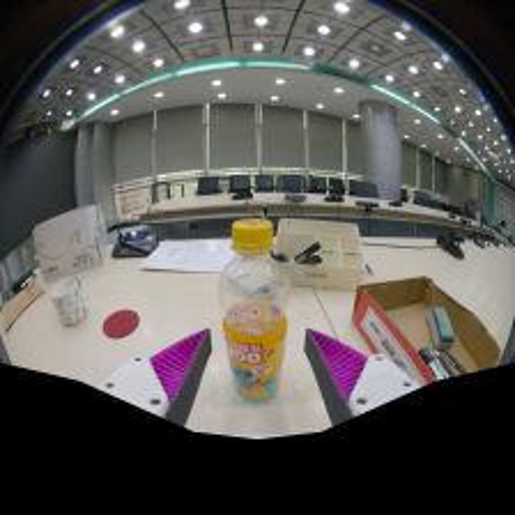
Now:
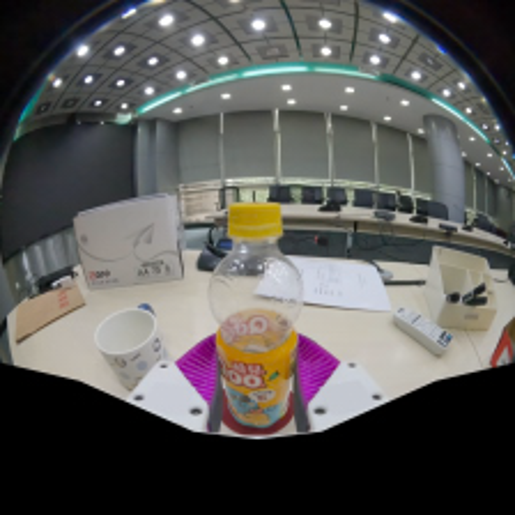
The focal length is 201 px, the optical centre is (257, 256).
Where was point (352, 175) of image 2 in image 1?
[282, 162]
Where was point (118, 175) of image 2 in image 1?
[61, 182]
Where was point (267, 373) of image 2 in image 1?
moved
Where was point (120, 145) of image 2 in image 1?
[63, 152]
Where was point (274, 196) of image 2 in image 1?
[203, 188]
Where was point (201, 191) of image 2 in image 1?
[135, 189]
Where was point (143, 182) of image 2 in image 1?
[82, 185]
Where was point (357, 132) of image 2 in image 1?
[288, 120]
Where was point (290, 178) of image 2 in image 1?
[219, 169]
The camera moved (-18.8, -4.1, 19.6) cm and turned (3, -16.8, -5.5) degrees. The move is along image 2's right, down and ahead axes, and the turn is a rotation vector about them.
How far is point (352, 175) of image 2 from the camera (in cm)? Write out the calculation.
In image 1: (282, 162)
Lens distortion: too large to triangulate
Depth by eye ≈ 463.0 cm
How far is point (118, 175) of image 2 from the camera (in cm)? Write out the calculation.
In image 1: (61, 182)
Lens distortion: too large to triangulate
Depth by eye ≈ 313.0 cm
